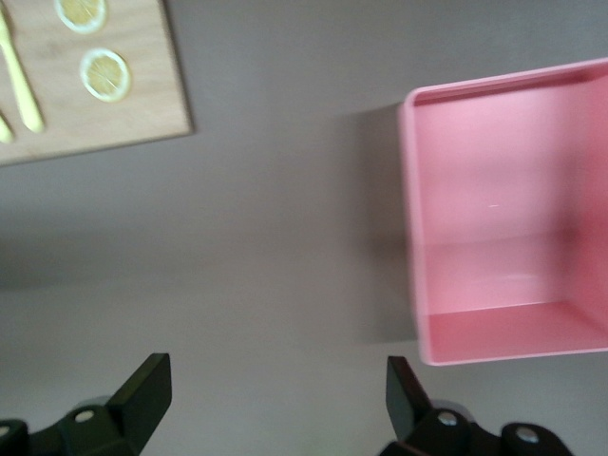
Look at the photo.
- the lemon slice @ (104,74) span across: 6.6 cm
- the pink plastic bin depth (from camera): 47.1 cm
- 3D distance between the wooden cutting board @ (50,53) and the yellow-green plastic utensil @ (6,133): 12.2 cm
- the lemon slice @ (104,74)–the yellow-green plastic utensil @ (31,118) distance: 11.4 cm
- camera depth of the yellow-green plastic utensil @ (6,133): 47.2 cm
